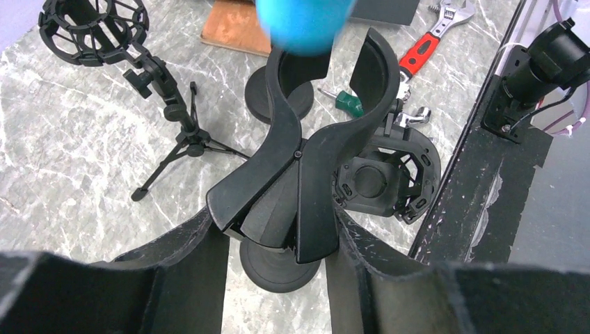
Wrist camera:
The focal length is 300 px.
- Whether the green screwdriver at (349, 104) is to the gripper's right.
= yes
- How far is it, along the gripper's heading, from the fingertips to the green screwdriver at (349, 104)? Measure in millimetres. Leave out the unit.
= 288
